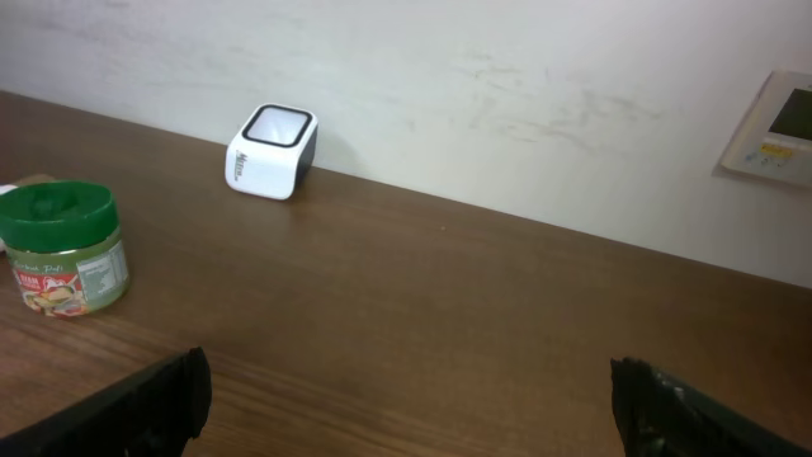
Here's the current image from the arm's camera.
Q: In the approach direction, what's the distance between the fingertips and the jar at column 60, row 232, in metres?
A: Roughly 0.174 metres.
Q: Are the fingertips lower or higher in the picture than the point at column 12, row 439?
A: In the picture, the fingertips appear higher than the point at column 12, row 439.
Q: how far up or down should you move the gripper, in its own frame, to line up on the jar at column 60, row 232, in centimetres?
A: The gripper should go 4.6 centimetres down.
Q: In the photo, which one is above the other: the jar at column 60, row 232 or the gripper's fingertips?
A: The jar at column 60, row 232 appears above the gripper's fingertips in the photo.
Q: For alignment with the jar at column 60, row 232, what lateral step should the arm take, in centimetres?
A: 23.1 centimetres to the left, roughly.
